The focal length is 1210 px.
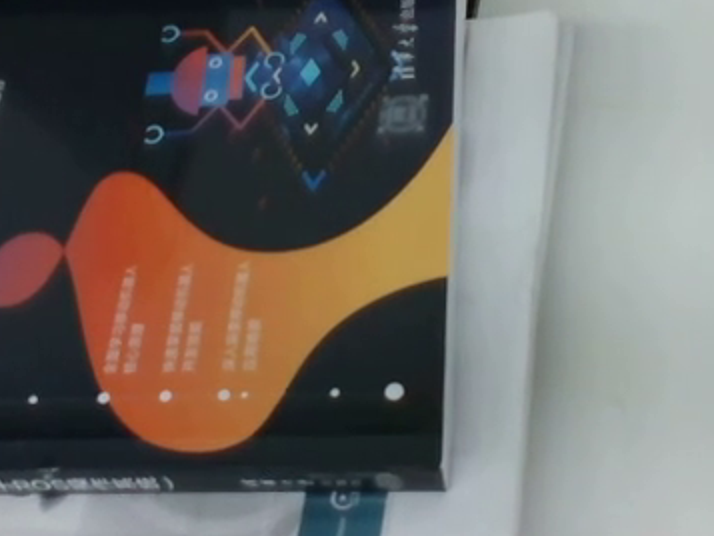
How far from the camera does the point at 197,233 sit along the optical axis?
1.106 feet

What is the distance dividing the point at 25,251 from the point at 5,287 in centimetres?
1.3

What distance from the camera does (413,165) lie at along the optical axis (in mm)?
337

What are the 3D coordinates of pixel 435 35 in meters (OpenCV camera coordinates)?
(0.023, -0.069, 0.361)

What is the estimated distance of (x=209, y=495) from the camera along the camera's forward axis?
0.31 metres

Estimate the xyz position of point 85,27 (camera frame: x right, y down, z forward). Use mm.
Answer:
(-87, -77, 390)

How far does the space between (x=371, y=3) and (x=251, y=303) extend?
0.355 ft

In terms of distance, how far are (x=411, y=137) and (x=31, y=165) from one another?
11.5 cm

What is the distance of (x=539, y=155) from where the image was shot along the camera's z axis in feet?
1.17

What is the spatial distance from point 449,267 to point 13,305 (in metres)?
0.12

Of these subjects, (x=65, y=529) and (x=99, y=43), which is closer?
(x=65, y=529)

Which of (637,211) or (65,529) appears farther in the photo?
(637,211)

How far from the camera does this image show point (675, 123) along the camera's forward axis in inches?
15.61

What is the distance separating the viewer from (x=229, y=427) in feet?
0.99

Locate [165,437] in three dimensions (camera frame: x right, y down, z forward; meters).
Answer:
(-0.048, 0.043, 0.304)

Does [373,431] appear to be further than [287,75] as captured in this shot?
No

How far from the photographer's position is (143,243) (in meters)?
0.34

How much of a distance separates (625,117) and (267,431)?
175mm

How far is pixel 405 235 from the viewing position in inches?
12.79

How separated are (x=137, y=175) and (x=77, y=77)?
47 mm

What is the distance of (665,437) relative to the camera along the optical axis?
0.34m
